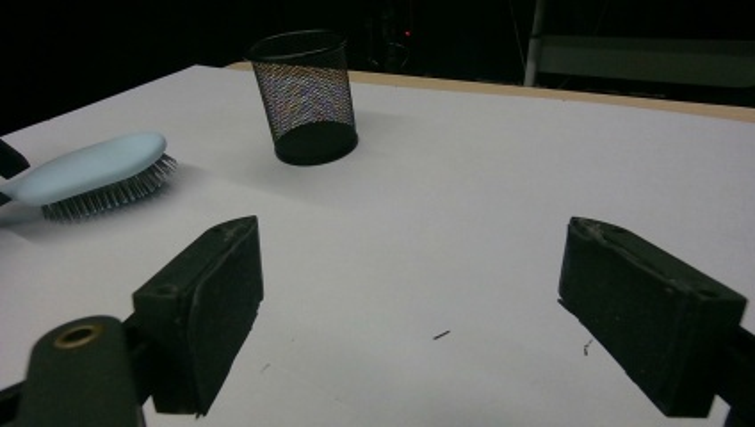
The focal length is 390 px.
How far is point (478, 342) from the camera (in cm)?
19.7
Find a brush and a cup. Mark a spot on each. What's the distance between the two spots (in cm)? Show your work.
Brush: pixel (109, 173), depth: about 30.1 cm
Cup: pixel (298, 59), depth: about 29.7 cm
Offset in the image plane: about 17.3 cm
Depth offset = 30.1 - 29.7 = 0.4 cm
Distance = sqrt(offset in the image plane^2 + depth offset^2) = sqrt(17.3^2 + 0.4^2) = 17.3 cm
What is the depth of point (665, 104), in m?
0.435
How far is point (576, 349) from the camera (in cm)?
18.9
